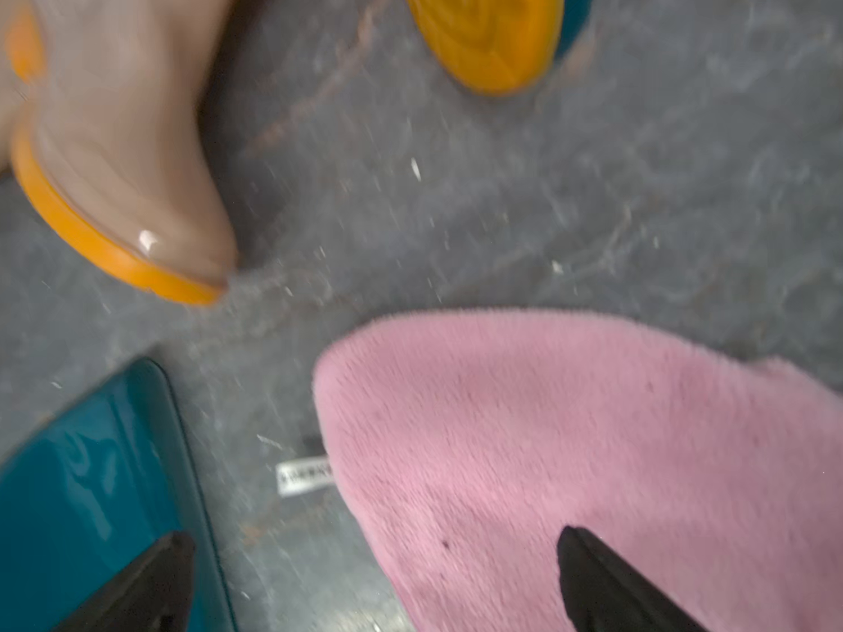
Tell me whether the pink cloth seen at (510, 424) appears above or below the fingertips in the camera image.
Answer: above
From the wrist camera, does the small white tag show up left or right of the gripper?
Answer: left
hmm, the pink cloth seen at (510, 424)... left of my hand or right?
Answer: right
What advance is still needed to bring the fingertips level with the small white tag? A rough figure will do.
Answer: 80 millimeters
